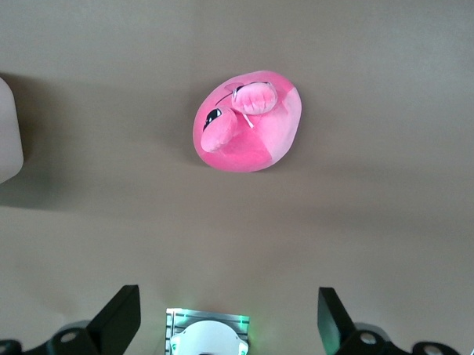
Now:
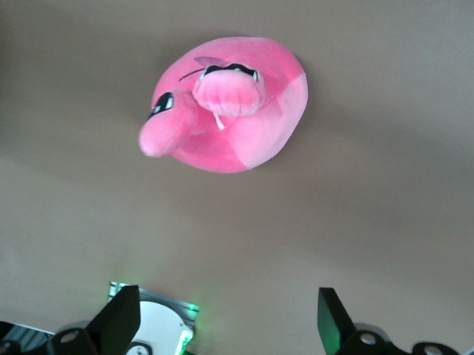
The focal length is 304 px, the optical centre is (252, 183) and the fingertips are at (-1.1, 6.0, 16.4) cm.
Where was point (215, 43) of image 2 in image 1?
[231, 79]
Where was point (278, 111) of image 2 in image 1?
[285, 111]
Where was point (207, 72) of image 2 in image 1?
[238, 89]
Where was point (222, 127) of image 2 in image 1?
[252, 125]
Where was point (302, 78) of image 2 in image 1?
[295, 90]
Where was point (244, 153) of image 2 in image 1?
[269, 143]
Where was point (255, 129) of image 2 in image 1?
[273, 124]
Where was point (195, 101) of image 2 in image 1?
[233, 109]
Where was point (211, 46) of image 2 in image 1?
[230, 81]
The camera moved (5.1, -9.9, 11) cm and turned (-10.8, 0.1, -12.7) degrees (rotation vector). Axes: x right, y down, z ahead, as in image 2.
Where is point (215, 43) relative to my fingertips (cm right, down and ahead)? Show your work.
In image 1: (231, 79)
Lens distortion: small
Without the rotation = (231, 79) rotated by (10.8, -0.1, 12.7) degrees = (261, 8)
Parallax in x = 261 - 215 = 46 px
Pixels from centre = 261 - 252 = 9 px
Depth = (focal length * move right - pixels from centre * move ahead) / parallax = (304 * 5.1 - 9 * 11) / 46 = (1550.4 - 99) / 46 = 1451.4 / 46 = 31.6 cm
Right of the camera = (x - centre x) * depth / focal length = (215 - 252) * 31.6 / 304 = -3.8 cm
Down from the camera = (y - centre y) * depth / focal length = (43 - 183) * 31.6 / 304 = -14.6 cm
Offset = (right, down, depth) - fingertips = (-3.8, -14.6, 31.6) - (-1.1, 6.0, 16.4) = (-2.7, -20.6, 15.2) cm
Between the fingers? no
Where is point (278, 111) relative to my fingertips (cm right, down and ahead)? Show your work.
In image 1: (285, 111)
Lens distortion: small
Without the rotation = (285, 111) rotated by (10.8, -0.1, 12.7) degrees = (309, 57)
Parallax in y = 57 - 111 = -54 px
Pixels from centre = 57 - 183 = -126 px
Depth = (focal length * move down - pixels from centre * move ahead) / parallax = (304 * (-9.9) - (-126) * 11) / (-54) = (-3009.6 - (-1386)) / (-54) = -1623.6 / (-54) = 30.1 cm
Right of the camera = (x - centre x) * depth / focal length = (278 - 252) * 30.1 / 304 = 2.6 cm
Down from the camera = (y - centre y) * depth / focal length = (111 - 183) * 30.1 / 304 = -7.1 cm
Offset = (right, down, depth) - fingertips = (2.6, -7.1, 30.1) - (-1.1, 6.0, 16.4) = (3.7, -13.1, 13.7) cm
Between the fingers? no
